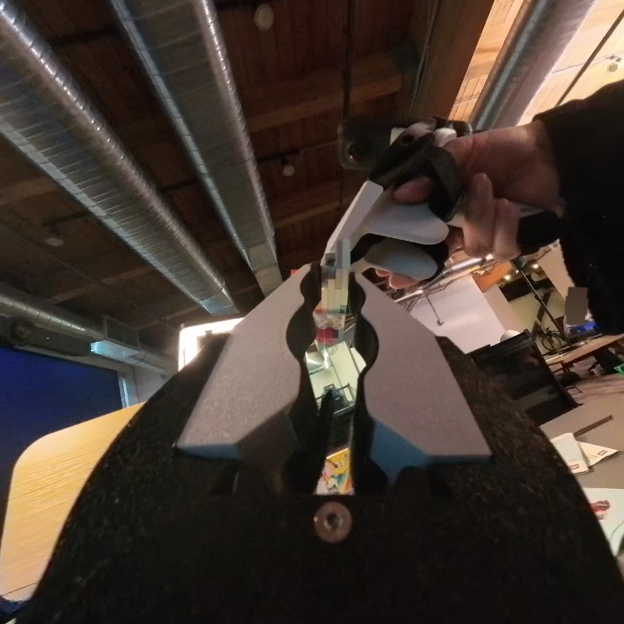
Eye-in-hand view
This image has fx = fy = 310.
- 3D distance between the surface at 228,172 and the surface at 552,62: 2.49 metres
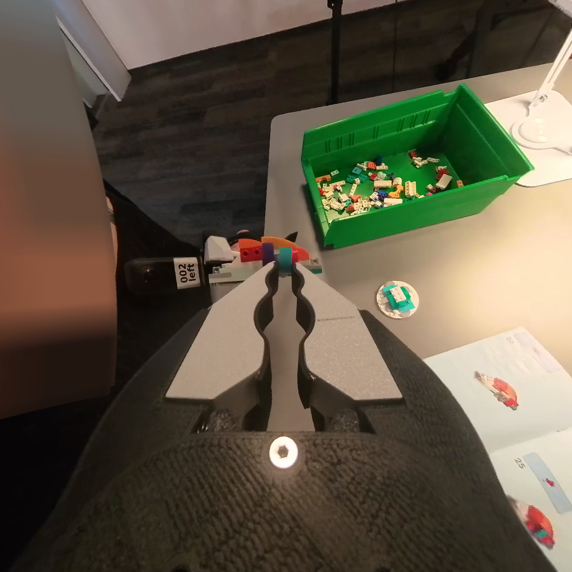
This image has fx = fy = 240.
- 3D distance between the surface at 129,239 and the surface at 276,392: 0.30 metres
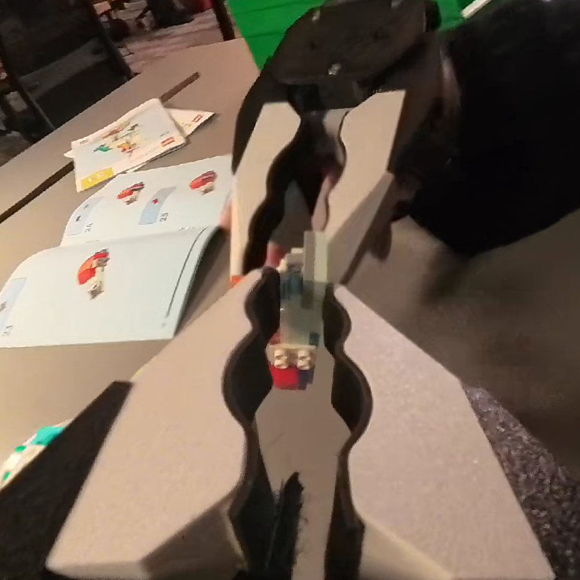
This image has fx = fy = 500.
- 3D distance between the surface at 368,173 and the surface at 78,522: 0.17 metres
